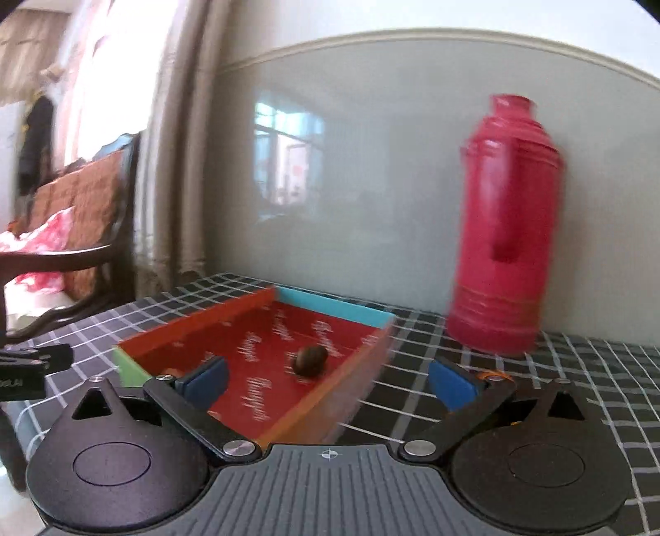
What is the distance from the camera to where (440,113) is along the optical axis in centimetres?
46.9

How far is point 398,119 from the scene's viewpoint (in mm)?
505

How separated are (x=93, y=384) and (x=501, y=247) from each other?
38.9cm

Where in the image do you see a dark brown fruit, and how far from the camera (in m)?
[309, 360], 0.298 m

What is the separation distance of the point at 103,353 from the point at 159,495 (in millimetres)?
352

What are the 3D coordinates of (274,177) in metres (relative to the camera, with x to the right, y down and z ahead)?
(-0.123, -0.232, 0.637)

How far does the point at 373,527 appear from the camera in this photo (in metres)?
0.036

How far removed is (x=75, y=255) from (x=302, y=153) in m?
0.576

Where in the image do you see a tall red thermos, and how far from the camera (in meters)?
(501, 231), 0.323 meters

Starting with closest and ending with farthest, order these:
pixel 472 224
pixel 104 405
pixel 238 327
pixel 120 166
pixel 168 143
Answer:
pixel 104 405
pixel 238 327
pixel 472 224
pixel 168 143
pixel 120 166

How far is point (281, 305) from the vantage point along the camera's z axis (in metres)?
0.406

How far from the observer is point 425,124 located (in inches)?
19.11

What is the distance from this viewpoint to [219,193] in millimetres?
710

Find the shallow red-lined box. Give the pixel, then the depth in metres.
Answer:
(264, 303), 0.389 metres

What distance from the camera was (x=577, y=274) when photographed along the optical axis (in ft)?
1.358

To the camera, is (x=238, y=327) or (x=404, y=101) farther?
(x=404, y=101)

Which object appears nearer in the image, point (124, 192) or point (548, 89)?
point (548, 89)

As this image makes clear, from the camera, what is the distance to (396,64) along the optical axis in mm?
477

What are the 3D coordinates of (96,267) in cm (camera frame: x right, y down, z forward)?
(-63.8, -4.7, 66.0)

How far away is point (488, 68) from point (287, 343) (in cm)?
58.1
